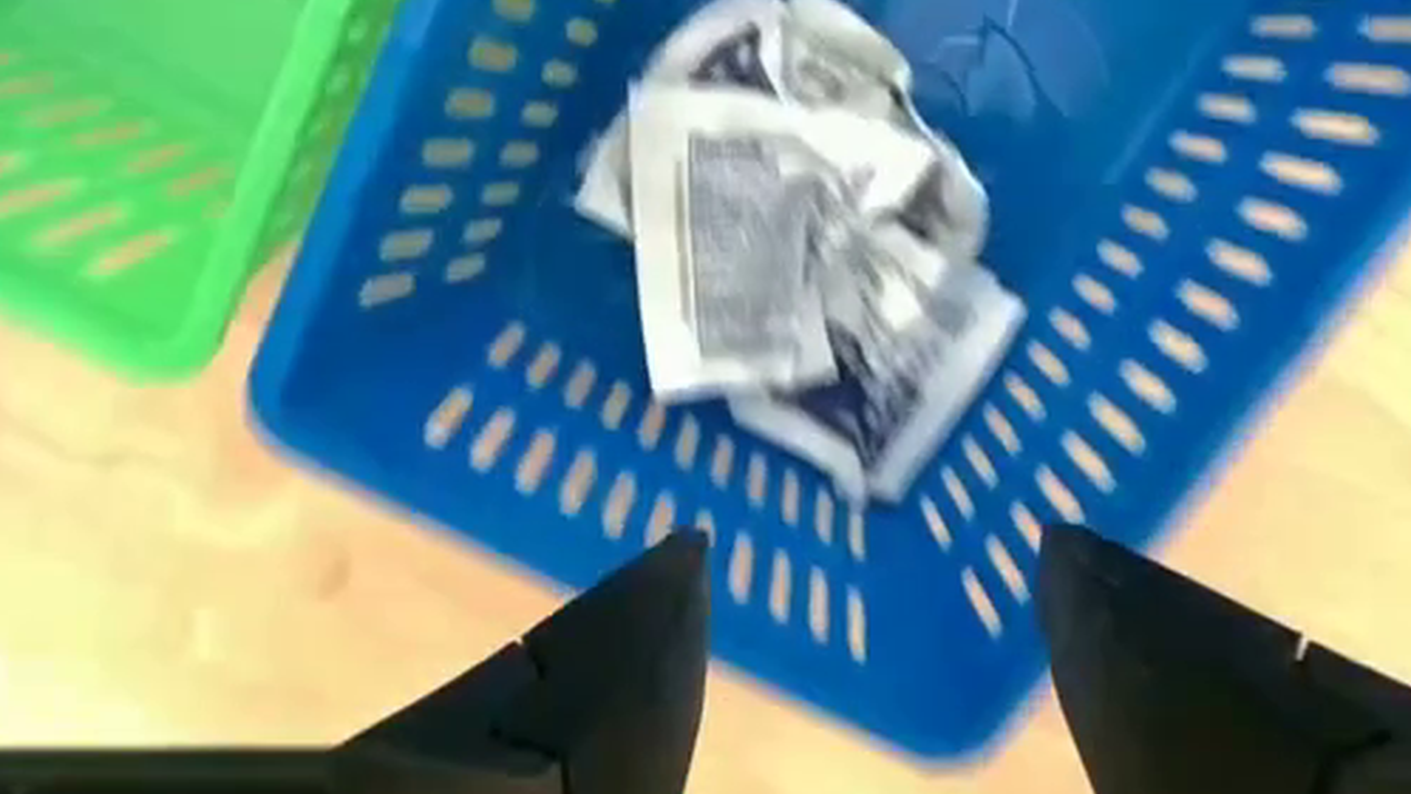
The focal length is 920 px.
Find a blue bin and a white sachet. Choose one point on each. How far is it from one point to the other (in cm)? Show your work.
Blue bin: pixel (1216, 60), depth ≈ 14.9 cm
White sachet: pixel (769, 174), depth ≈ 15.0 cm
Difference in the image plane ≈ 7.5 cm
Depth difference = 15.0 − 14.9 = 0.1 cm
Distance = √(difference in the image plane² + depth difference²) = √(7.5² + 0.1²) = 7.5 cm
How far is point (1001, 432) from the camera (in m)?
0.159
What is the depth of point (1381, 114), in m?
0.115
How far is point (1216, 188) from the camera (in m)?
0.136
